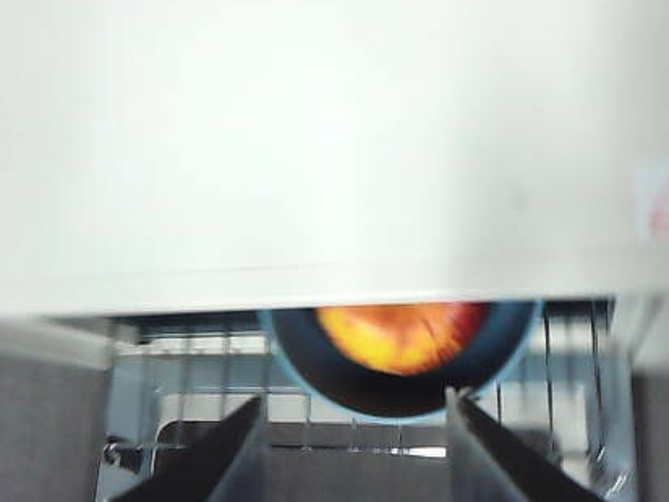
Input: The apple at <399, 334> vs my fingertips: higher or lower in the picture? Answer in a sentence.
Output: In the picture, the apple at <399, 334> appears higher than the fingertips.
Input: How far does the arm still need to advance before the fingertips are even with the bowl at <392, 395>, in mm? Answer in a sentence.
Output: Measured along the approach axis, the fingertips are short of the bowl at <392, 395> by 147 mm.
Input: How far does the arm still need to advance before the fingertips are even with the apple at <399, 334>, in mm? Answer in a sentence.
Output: Measured along the approach axis, the fingertips are short of the apple at <399, 334> by 143 mm.
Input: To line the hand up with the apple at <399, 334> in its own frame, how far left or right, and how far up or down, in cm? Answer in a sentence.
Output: In the gripper's frame, pointing the fingers straight at the apple at <399, 334> calls for a shift of 1.5 cm right and 5.4 cm down.
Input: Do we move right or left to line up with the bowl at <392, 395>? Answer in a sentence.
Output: The side of the gripper that the bowl at <392, 395> is on is the right.
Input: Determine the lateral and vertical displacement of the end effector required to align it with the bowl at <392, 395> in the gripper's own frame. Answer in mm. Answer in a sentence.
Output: The sideways and vertical offset from the gripper's axis to the bowl at <392, 395> is 13 mm right and 84 mm down.
